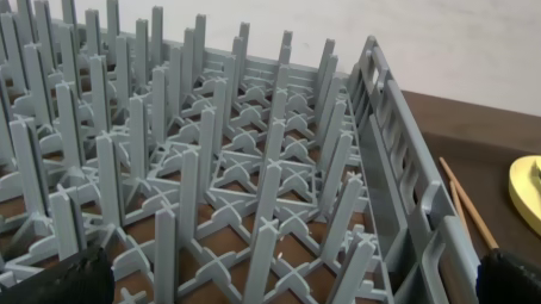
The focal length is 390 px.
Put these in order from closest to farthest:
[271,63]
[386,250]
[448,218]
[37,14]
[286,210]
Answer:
[448,218] < [386,250] < [286,210] < [37,14] < [271,63]

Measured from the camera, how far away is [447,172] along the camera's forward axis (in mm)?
426

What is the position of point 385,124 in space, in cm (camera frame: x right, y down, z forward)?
(10.8, -2.6, 35.7)

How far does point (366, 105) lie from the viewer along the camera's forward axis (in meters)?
0.45

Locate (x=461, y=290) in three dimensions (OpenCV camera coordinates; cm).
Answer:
(9.7, 7.0, 19.3)

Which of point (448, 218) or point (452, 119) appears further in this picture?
point (452, 119)

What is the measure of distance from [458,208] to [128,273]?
302mm

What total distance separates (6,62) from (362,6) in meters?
0.45

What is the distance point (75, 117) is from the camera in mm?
296

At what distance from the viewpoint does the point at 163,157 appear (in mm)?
352

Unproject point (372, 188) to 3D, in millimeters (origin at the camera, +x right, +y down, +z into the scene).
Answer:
(93, 33, 351)

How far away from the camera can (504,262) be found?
0.08 meters

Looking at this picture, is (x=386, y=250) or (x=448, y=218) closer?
(x=448, y=218)

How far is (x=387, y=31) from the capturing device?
554 mm

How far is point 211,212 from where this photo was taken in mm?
322

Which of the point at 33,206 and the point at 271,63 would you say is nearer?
the point at 33,206

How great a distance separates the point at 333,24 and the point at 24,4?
393 millimetres

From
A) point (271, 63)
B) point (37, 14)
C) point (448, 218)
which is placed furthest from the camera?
point (271, 63)

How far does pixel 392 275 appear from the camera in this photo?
28.7 cm

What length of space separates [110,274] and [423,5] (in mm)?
554

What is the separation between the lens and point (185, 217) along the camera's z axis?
0.27 m

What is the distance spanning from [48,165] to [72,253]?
135mm

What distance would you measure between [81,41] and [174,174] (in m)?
0.24
